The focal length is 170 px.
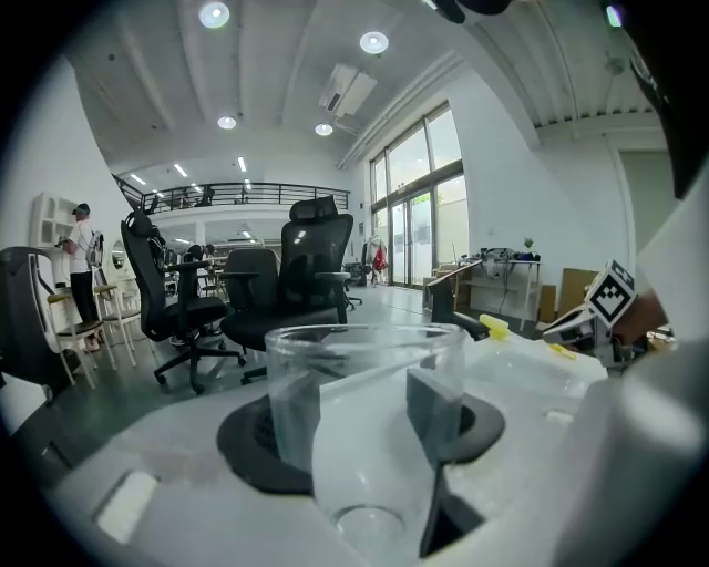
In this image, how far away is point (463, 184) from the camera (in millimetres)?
2539

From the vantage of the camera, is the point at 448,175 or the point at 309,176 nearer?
the point at 448,175

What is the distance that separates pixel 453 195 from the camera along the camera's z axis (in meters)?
2.786

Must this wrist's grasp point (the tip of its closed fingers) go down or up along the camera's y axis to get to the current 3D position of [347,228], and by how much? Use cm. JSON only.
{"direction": "up", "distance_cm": 41.8}

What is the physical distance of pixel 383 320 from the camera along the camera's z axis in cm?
202.6

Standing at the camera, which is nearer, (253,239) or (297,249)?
(297,249)

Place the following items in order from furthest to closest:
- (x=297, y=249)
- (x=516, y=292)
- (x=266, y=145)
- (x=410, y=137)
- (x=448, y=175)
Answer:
(x=266, y=145)
(x=410, y=137)
(x=448, y=175)
(x=516, y=292)
(x=297, y=249)

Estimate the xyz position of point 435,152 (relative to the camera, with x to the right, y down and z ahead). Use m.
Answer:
(1.643, -3.026, 2.862)

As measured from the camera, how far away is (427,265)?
3.653 m

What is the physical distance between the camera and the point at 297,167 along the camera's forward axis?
4.743m

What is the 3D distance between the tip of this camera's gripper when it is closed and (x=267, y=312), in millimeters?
834

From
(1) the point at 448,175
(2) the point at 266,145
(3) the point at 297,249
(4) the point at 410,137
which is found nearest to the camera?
(3) the point at 297,249

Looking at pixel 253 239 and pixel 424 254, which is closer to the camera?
pixel 424 254

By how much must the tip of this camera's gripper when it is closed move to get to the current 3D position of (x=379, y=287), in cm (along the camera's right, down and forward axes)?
(50.5, -12.8, 444.4)

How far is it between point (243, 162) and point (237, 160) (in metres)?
0.306

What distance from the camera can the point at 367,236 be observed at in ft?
17.157

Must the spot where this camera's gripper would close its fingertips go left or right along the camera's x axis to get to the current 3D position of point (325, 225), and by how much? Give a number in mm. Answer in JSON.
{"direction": "left", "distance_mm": 230}

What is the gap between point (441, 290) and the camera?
0.271 metres

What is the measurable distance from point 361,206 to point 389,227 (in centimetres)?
144.5

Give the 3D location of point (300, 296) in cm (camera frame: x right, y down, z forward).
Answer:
(-37.2, 3.8, 100.4)

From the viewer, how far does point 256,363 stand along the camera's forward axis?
104.2cm

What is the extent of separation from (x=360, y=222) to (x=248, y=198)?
369.7 centimetres

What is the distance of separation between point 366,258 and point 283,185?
12.076 ft

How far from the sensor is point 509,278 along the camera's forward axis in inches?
70.20

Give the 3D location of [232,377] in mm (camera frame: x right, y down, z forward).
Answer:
(-823, 557, 843)

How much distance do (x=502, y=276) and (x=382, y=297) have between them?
213.8 centimetres

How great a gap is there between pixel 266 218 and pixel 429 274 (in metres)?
4.980
